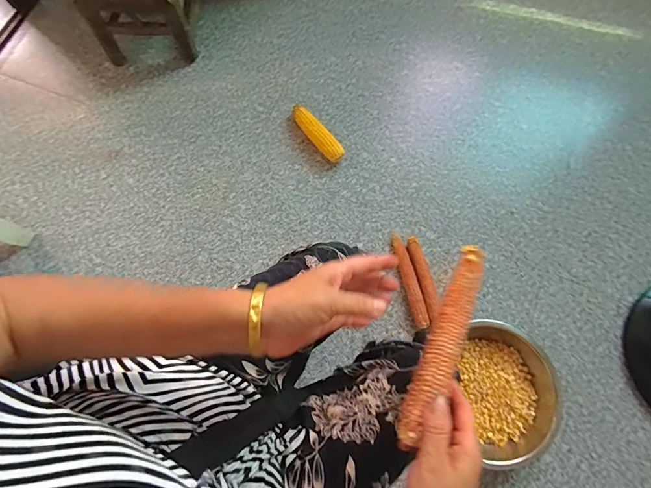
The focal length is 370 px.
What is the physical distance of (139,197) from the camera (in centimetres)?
95.1

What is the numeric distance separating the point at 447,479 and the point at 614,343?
0.83 metres

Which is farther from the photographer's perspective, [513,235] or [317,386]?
[513,235]

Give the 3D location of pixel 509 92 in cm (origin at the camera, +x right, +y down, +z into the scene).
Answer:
(53.4, -44.0, 107.0)

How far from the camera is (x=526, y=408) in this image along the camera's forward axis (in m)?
0.79

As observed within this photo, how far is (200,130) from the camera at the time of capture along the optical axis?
1.02 meters

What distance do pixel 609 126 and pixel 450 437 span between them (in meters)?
1.15

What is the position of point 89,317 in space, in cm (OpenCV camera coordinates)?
(-17.7, 5.5, 27.6)

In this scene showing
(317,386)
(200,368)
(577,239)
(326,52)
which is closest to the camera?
(200,368)

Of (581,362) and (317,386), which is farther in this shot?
(581,362)

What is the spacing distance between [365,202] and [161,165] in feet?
1.80

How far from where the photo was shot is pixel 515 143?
3.327ft

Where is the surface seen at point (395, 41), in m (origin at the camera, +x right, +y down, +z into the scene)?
(0.212, -0.613, 1.118)

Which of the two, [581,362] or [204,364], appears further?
[581,362]

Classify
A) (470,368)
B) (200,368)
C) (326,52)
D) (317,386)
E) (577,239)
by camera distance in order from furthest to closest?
(326,52) > (577,239) > (470,368) > (317,386) > (200,368)

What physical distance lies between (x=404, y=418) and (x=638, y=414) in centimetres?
84.0

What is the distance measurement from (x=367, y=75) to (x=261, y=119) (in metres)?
0.34

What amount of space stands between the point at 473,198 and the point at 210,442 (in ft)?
2.81

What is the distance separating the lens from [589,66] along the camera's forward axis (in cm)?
112.3

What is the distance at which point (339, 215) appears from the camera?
37.40 inches

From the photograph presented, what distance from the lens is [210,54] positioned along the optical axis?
1083 millimetres

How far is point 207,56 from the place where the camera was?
3.542 feet

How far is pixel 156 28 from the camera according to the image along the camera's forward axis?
3.135 feet
